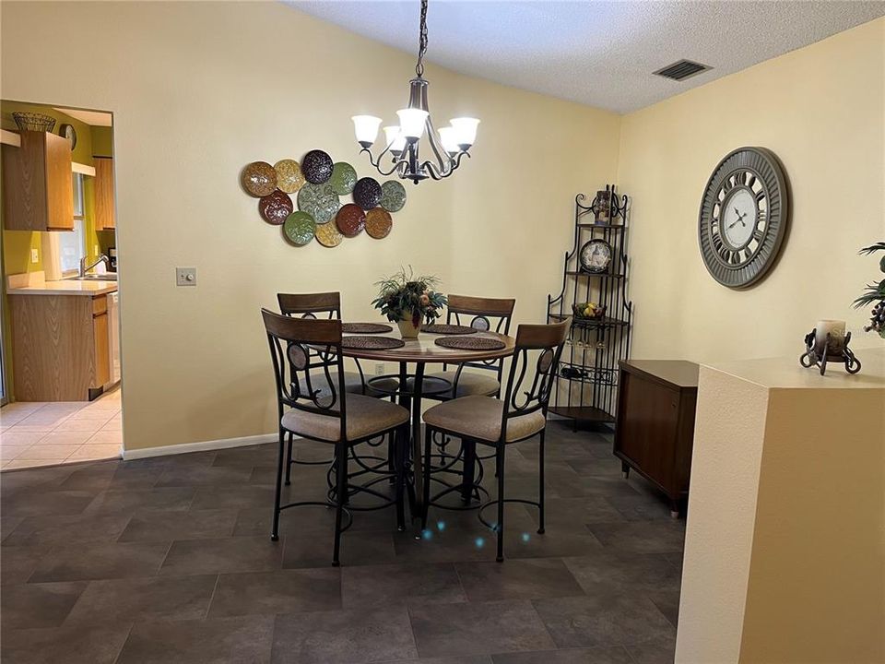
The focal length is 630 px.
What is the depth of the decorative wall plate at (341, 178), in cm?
423.0
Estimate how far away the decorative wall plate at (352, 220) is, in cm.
429.3
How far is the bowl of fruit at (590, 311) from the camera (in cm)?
459.8
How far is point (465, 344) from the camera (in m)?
3.10
